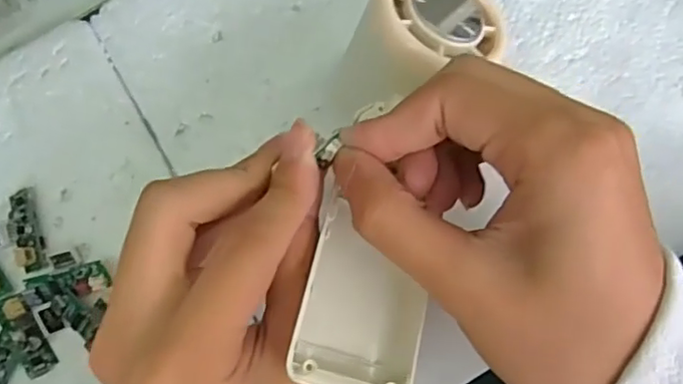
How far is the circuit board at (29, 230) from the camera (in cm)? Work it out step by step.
Edges: (17, 191), (34, 272)
Real size: about 3.9 cm
Size in pixels = sqrt((34 - 17)^2 + (272 - 191)^2) = 83 px
Focal length: about 580 px
Depth = focal length * real size / size in pixels = 580 * 3.9 / 83 = 27.3 cm
